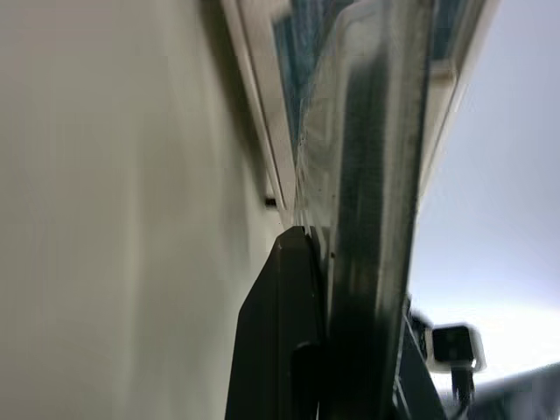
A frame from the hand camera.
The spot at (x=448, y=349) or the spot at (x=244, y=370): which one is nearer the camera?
The spot at (x=244, y=370).
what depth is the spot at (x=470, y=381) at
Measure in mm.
345 mm.
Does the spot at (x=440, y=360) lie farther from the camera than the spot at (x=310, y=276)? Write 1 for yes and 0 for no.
1
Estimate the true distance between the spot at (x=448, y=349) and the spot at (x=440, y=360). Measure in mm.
14 mm.
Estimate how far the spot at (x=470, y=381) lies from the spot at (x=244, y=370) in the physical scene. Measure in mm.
377 mm.
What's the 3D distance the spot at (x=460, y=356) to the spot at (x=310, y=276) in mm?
357 mm.
